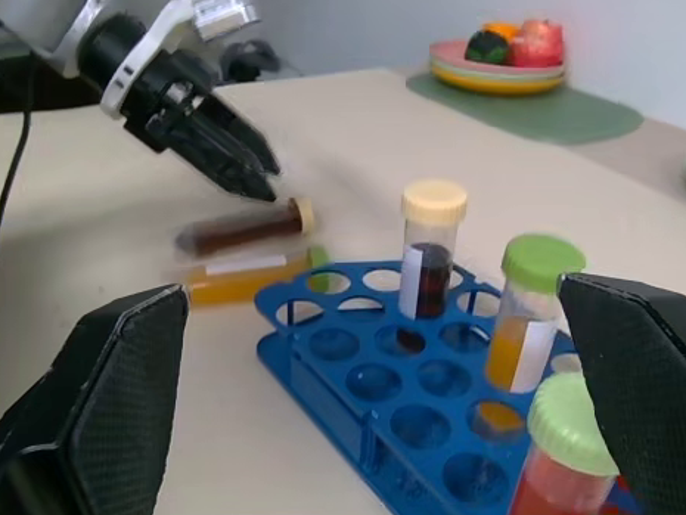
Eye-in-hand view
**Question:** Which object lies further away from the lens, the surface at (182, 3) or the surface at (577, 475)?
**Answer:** the surface at (182, 3)

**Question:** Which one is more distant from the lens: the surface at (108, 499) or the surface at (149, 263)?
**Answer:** the surface at (149, 263)

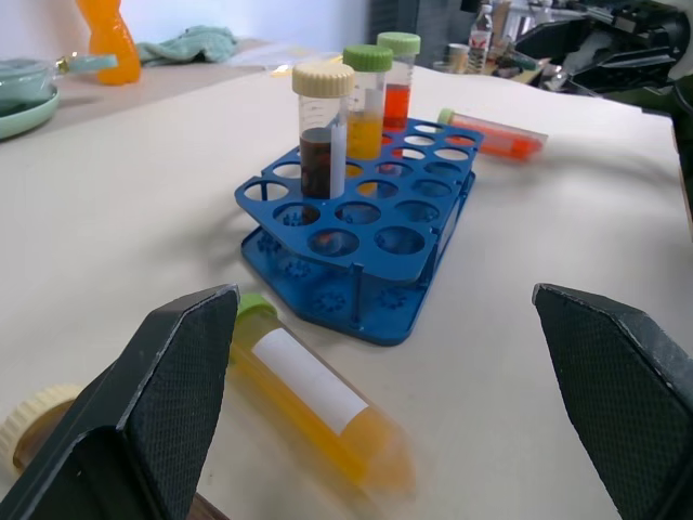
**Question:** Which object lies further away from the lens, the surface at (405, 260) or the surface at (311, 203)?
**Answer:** the surface at (311, 203)

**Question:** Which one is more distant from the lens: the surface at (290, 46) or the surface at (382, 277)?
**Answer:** the surface at (290, 46)

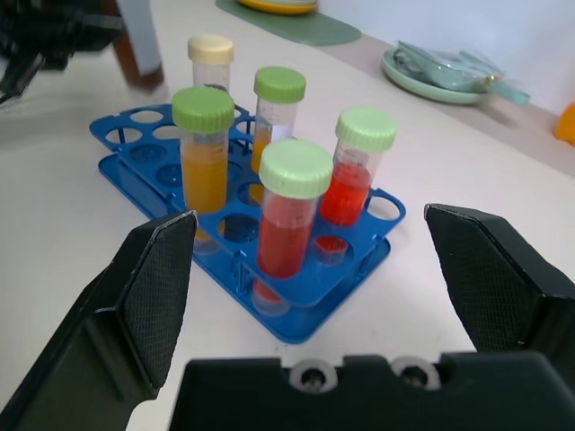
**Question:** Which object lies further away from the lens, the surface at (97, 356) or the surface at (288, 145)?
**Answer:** the surface at (288, 145)

